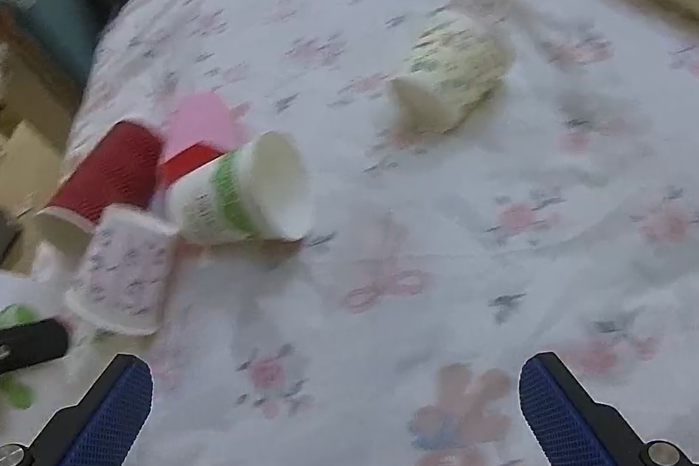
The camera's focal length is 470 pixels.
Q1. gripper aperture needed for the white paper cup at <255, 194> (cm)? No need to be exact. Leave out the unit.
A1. 6

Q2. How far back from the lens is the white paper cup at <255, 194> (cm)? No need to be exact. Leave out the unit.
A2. 27

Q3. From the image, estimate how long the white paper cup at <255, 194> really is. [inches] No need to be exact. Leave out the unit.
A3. 4

